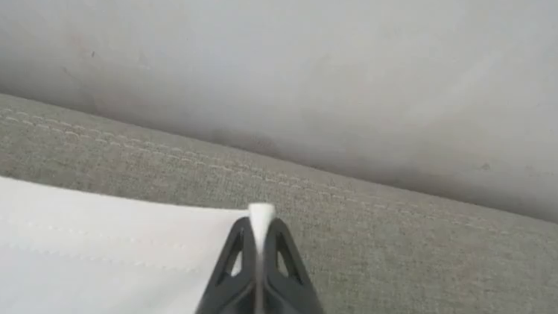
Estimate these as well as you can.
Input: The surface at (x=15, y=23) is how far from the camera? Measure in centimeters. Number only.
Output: 23.0
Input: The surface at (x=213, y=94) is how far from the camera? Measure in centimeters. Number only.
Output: 25.8
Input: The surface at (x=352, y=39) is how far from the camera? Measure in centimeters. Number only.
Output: 20.0
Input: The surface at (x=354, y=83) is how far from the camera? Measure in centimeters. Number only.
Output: 22.9
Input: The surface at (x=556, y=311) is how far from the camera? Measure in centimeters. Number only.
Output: 16.3
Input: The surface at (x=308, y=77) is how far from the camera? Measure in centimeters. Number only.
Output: 23.1
